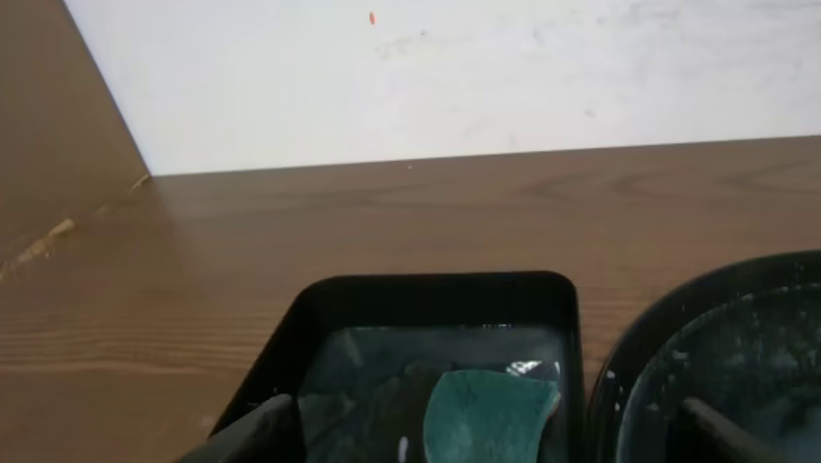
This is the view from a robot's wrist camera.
Tell me how far the end effector's fingertips are from the green sponge.
17.3 centimeters
